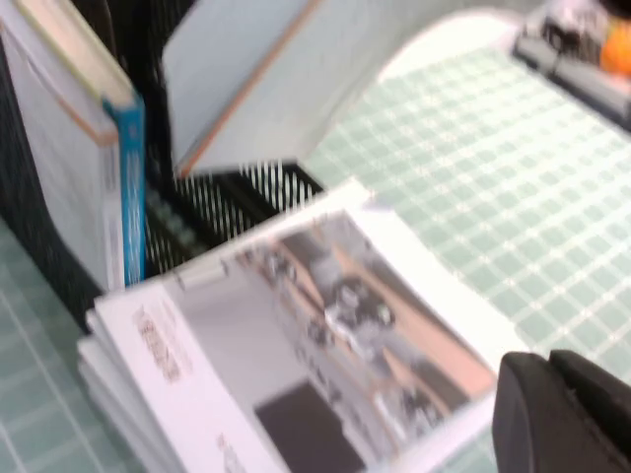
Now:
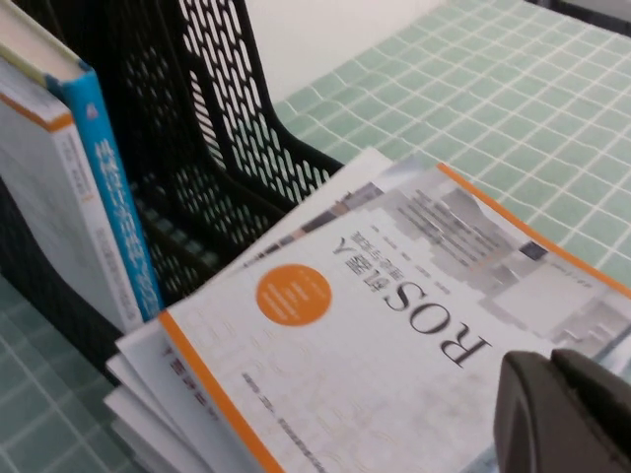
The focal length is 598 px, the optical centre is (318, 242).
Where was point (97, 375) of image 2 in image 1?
[65, 315]
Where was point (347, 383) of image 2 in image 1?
[283, 387]
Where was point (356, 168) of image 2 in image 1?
[336, 196]
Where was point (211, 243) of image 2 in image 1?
[192, 221]
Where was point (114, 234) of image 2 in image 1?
[123, 223]
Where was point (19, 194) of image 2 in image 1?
[44, 162]
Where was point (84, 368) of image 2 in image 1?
[56, 308]
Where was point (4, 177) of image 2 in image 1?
[34, 143]
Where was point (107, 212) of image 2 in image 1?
[122, 206]
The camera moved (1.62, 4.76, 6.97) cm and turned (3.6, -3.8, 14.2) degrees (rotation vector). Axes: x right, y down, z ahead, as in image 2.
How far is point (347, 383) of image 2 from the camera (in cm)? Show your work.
Match in image 1: (283, 387)
Lens distortion: small
With the camera's turn undone = (283, 387) rotated by (-3.6, 3.8, -14.2) degrees = (364, 426)
Shift in y = 426 − 383 = 43 px
Pixels from centre = 426 − 242 = 184 px
Depth = (focal length × move down − pixels from centre × move ahead) / shift = (598 × 4.76 − 184 × 6.97) / 43 = (2846.48 − 1282.48) / 43 = 1564 / 43 = 36.4 cm
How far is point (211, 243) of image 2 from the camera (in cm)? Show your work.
Match in image 1: (192, 221)
Lens distortion: small
With the camera's turn undone = (192, 221) rotated by (-3.6, 3.8, -14.2) degrees = (236, 285)
Shift in y = 285 − 243 = 42 px
Pixels from centre = 285 − 242 = 43 px
Depth = (focal length × move down − pixels from centre × move ahead) / shift = (598 × 4.76 − 43 × 6.97) / 42 = (2846.48 − 299.71) / 42 = 2546.77 / 42 = 60.6 cm
